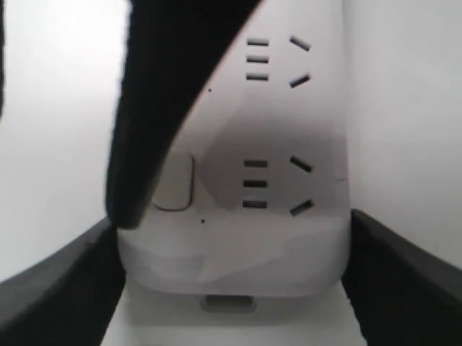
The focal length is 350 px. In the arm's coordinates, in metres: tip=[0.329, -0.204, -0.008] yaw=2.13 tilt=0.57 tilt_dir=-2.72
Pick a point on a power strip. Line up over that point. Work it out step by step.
Power strip: at (289, 144)
Going straight down, the gripper lands at: (234, 251)
Offset right in the image ≈ 0.016 m
Offset up in the image ≈ 0.033 m
Image right, in the arm's axes = (cos(yaw), sin(yaw)) = (cos(2.13), sin(2.13)) = (-0.531, 0.848)
Image up, in the arm's axes = (-sin(yaw), cos(yaw)) = (-0.848, -0.531)
Move = offset right × image right + offset up × image up = 0.016 × (-0.531, 0.848) + 0.033 × (-0.848, -0.531) = (-0.036, -0.004) m
Goal = tip + move = (0.329, -0.204) + (-0.036, -0.004) = (0.293, -0.208) m
Length of the move = √((-0.036)² + (-0.004)²) = 0.036 m
Lined up already (within 0.02 m)? 0.036 ≥ 0.02, so no
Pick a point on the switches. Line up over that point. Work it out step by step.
Switches: at (174, 183)
Going straight down, the gripper lands at: (234, 251)
Offset right in the image ≈ -0.019 m
Offset up in the image ≈ 0.020 m
Image right, in the arm's axes = (cos(yaw), sin(yaw)) = (cos(2.13), sin(2.13)) = (-0.531, 0.848)
Image up, in the arm's axes = (-sin(yaw), cos(yaw)) = (-0.848, -0.531)
Move = offset right × image right + offset up × image up = -0.019 × (-0.531, 0.848) + 0.020 × (-0.848, -0.531) = (-0.007, -0.027) m
Goal = tip + move = (0.329, -0.204) + (-0.007, -0.027) = (0.322, -0.231) m
Length of the move = √((-0.007)² + (-0.027)²) = 0.028 m
Lined up already (within 0.02 m)? 0.028 ≥ 0.02, so no
